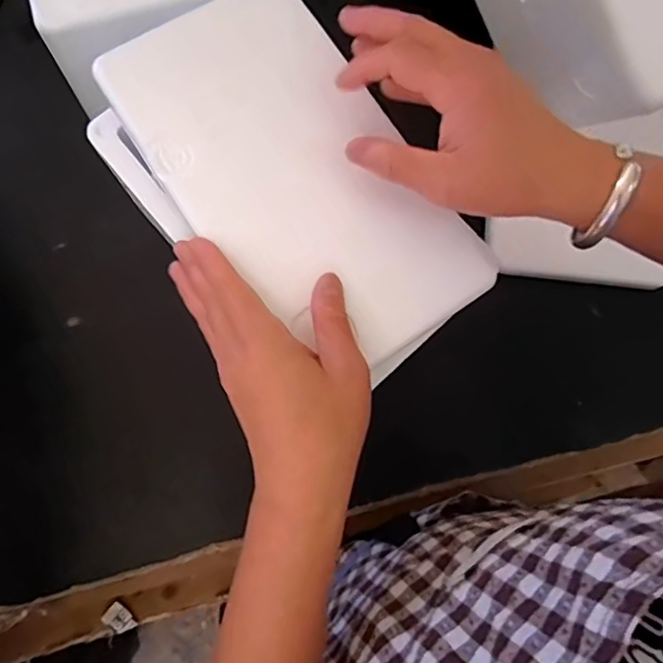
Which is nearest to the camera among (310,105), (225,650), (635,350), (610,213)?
(225,650)

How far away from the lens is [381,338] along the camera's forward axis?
0.352m

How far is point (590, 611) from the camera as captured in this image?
0.719 ft

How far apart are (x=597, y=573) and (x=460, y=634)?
7.1 cm

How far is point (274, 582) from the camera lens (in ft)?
0.924

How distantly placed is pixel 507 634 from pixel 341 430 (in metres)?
0.107

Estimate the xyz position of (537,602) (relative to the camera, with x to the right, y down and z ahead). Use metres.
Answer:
(0.083, 0.109, 0.252)

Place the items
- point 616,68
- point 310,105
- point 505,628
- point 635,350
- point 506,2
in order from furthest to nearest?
1. point 635,350
2. point 506,2
3. point 616,68
4. point 310,105
5. point 505,628

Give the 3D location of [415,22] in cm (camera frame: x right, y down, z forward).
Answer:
(4.6, -17.2, 30.8)

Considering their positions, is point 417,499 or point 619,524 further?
point 417,499

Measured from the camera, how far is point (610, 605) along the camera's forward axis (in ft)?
0.701

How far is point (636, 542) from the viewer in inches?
9.19

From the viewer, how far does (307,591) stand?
281 millimetres

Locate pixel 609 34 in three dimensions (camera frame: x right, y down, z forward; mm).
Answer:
(190, -206, 396)

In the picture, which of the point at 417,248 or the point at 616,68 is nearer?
the point at 417,248

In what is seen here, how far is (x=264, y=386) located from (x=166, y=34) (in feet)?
0.765

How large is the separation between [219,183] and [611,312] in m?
0.387

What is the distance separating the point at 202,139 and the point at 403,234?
14.0 cm

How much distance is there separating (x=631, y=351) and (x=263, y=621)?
0.421 meters

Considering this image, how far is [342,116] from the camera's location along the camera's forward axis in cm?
36.0

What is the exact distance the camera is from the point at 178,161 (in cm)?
33.3

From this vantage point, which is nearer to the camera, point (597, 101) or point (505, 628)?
point (505, 628)

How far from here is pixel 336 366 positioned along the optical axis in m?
0.301
